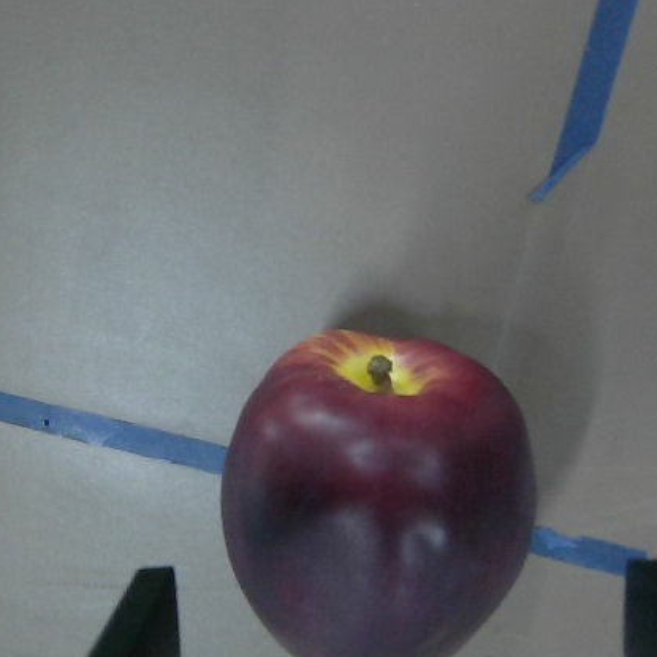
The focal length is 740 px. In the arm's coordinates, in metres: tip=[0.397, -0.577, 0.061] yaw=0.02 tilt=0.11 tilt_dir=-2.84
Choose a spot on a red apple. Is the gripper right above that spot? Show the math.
Red apple: pixel (379, 482)
Going straight down, the gripper lands at: (396, 578)
Offset right in the image ~ -0.004 m
Offset up in the image ~ 0.022 m
Image right, in the arm's axes = (cos(yaw), sin(yaw)) = (cos(0.02), sin(0.02)) = (1.000, 0.020)
Image up, in the arm's axes = (-sin(yaw), cos(yaw)) = (-0.020, 1.000)
Move = offset right * image right + offset up * image up = -0.004 * (1.000, 0.020) + 0.022 * (-0.020, 1.000) = (-0.004, 0.022) m
Goal = tip + move = (0.397, -0.577) + (-0.004, 0.022) = (0.393, -0.555) m
Distance to move = sqrt((-0.004)**2 + 0.022**2) = 0.022 m
Lined up (within 0.02 m)? 0.022 >= 0.02, so no
